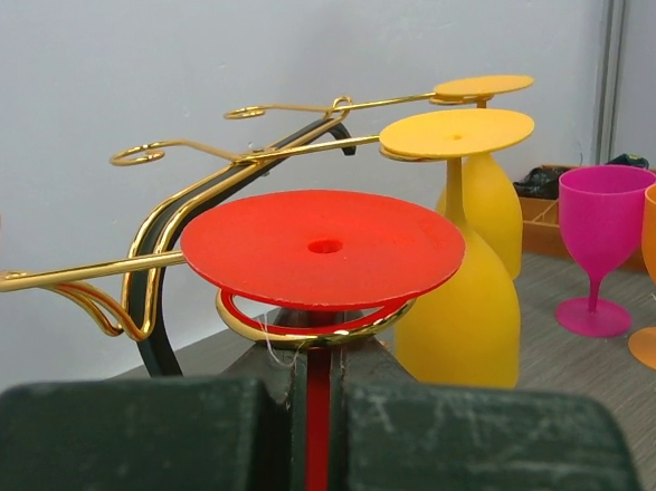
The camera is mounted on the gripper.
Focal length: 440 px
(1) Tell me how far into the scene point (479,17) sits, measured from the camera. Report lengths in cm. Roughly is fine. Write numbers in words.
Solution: Sixty-eight centimetres
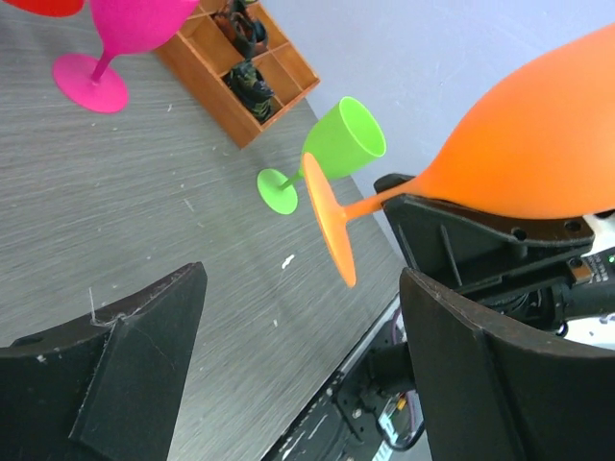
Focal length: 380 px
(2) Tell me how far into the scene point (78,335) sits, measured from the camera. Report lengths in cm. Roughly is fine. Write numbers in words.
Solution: Eight centimetres
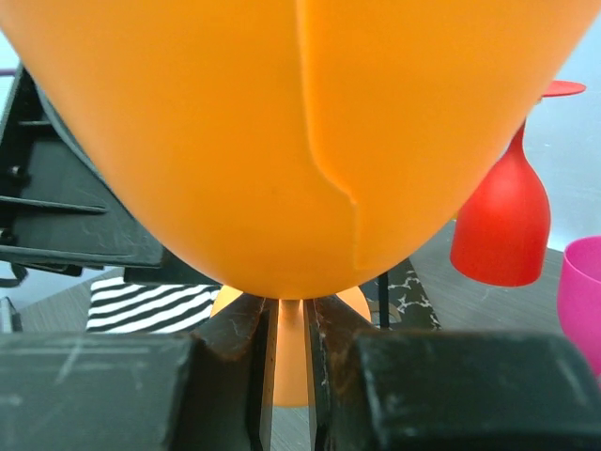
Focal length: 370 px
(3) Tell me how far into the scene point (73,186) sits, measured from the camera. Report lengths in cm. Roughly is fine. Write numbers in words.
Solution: Seventeen centimetres
